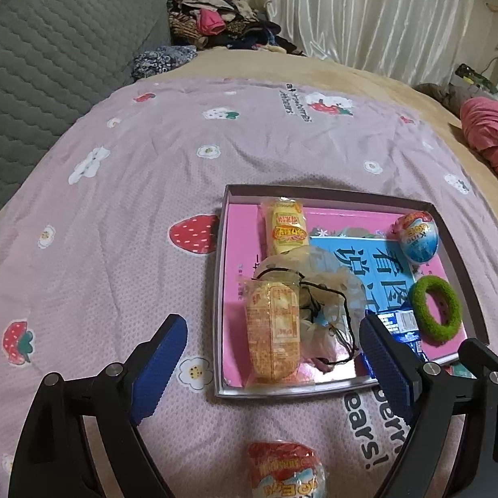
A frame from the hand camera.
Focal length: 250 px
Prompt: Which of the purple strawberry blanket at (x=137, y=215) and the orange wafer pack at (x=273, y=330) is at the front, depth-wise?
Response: orange wafer pack

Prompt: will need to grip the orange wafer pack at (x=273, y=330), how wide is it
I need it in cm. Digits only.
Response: 4.0

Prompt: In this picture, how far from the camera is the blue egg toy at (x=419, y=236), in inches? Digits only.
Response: 10.2

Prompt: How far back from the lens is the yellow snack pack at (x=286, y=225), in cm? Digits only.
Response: 26.0

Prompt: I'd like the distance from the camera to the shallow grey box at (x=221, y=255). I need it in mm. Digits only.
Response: 244

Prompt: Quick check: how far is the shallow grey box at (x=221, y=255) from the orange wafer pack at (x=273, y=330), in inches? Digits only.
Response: 3.9

